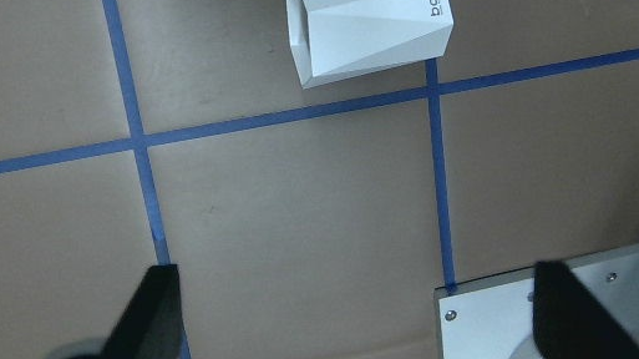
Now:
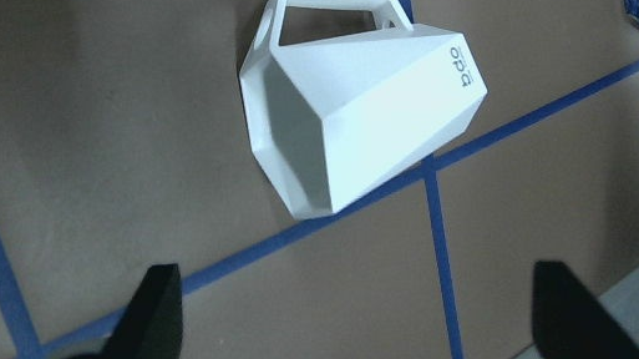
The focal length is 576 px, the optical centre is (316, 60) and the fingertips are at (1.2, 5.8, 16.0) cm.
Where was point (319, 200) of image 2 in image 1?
[309, 71]
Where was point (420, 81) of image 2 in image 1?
[394, 5]
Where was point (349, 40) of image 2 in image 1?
out of view
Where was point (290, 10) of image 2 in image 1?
out of view
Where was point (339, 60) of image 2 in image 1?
out of view
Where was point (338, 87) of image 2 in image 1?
out of view
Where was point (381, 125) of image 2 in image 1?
[355, 27]
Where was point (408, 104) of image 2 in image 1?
[380, 18]
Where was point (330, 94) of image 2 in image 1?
out of view
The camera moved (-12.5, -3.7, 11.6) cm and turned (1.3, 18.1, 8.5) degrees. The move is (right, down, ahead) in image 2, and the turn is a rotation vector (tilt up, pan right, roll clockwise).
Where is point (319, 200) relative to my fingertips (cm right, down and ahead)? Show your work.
Match in image 1: (309, 71)
Lens distortion: small
Without the rotation = (309, 71) rotated by (-1.3, -18.1, -8.5) degrees = (123, 100)
Shift in x = 123 - 319 = -196 px
Pixels from centre = 123 - 316 = -193 px
Depth = (focal length · move right - pixels from centre · move ahead) / shift = (576 · (-12.5) - (-193) · 11.6) / (-196) = (-7200 - (-2238.8)) / (-196) = -4961.2 / (-196) = 25.3 cm
Right of the camera = (x - centre x) · depth / focal length = (319 - 316) · 25.3 / 576 = 0.1 cm
Down from the camera = (y - centre y) · depth / focal length = (200 - 60) · 25.3 / 576 = 6.1 cm
Offset = (right, down, depth) - fingertips = (0.1, 6.1, 25.3) - (1.2, 5.8, 16.0) = (-1.1, 0.3, 9.3) cm
Is that point where the fingertips would close? no
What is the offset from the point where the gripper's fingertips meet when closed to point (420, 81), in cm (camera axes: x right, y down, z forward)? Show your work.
Match in image 1: (394, 5)
Lens distortion: small
Without the rotation = (394, 5) rotated by (-1.3, -18.1, -8.5) degrees = (203, 20)
Shift in x = 203 - 420 = -217 px
Pixels from centre = 203 - 316 = -113 px
Depth = (focal length · move right - pixels from centre · move ahead) / shift = (576 · (-12.5) - (-113) · 11.6) / (-217) = (-7200 - (-1310.8)) / (-217) = -5889.2 / (-217) = 27.1 cm
Right of the camera = (x - centre x) · depth / focal length = (420 - 316) · 27.1 / 576 = 4.9 cm
Down from the camera = (y - centre y) · depth / focal length = (81 - 60) · 27.1 / 576 = 1.0 cm
Offset = (right, down, depth) - fingertips = (4.9, 1.0, 27.1) - (1.2, 5.8, 16.0) = (3.7, -4.8, 11.1) cm
Is that point where the fingertips would close? no
